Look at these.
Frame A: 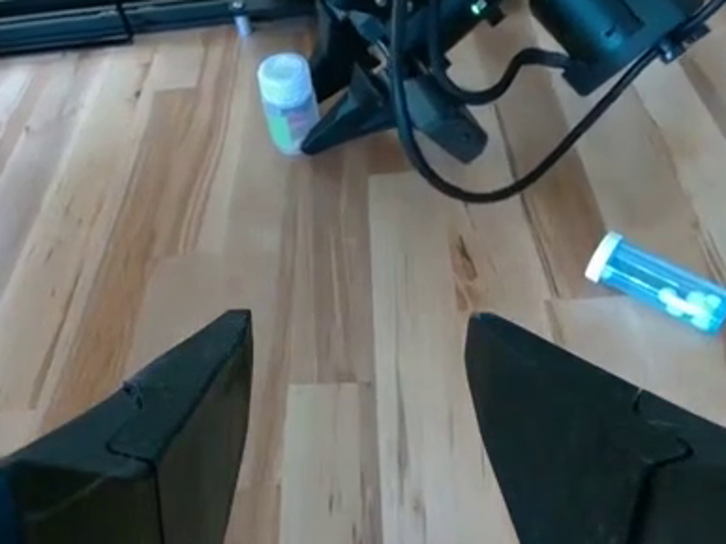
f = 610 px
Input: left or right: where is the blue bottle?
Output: right
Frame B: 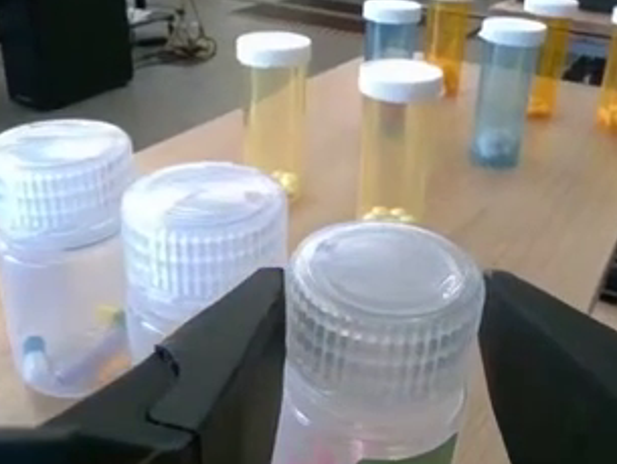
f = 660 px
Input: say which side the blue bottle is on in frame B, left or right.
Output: right
